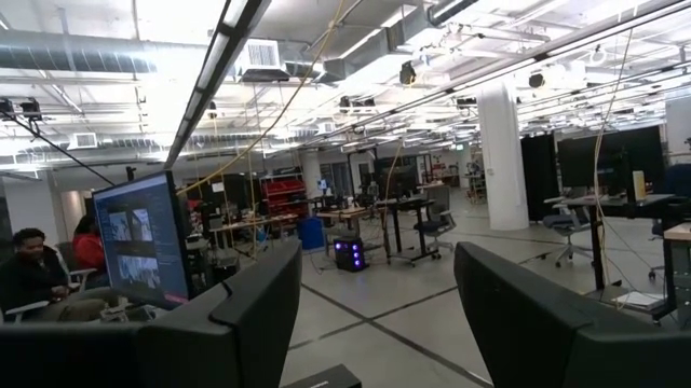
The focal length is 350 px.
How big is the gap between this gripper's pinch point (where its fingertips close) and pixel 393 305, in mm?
3804

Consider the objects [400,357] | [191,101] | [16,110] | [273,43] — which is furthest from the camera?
[16,110]

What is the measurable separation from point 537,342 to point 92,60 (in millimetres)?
3743

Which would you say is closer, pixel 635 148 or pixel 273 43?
pixel 635 148

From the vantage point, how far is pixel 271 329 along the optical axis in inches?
3.03

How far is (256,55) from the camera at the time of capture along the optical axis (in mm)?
3479

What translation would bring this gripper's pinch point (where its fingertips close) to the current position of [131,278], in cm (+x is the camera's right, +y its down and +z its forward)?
(-78.1, 28.0, 113.4)

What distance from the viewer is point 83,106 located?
473.8 cm

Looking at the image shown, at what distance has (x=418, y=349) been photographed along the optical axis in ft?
9.096

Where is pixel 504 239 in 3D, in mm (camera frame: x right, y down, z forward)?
(2493, 697, 5464)

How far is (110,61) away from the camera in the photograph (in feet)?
9.753

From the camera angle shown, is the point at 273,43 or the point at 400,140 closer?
the point at 273,43

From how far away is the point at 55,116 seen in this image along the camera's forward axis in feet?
16.042

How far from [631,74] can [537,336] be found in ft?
21.007

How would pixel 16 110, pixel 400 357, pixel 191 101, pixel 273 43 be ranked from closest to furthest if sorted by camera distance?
pixel 400 357 < pixel 191 101 < pixel 273 43 < pixel 16 110

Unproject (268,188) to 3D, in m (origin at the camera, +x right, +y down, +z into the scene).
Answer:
(-1.269, -0.121, 5.723)

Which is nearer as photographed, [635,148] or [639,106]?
[635,148]

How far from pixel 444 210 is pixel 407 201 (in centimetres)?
63.0

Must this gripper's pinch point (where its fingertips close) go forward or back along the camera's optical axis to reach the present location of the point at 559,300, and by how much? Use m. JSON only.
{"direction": "back", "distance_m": 0.043}

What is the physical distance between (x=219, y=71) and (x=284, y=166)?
3313 millimetres

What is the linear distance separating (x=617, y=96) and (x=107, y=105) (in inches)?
282.62

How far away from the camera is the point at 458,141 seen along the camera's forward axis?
5912mm

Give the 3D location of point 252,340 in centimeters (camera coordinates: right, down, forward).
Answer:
(-1.8, 2.7, 6.6)

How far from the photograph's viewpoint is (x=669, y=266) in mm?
2341

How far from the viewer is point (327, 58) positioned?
442.8 centimetres

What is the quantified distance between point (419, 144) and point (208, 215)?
11.745 feet

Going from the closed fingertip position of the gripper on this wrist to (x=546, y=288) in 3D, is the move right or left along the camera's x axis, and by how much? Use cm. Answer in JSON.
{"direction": "right", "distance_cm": 3.1}
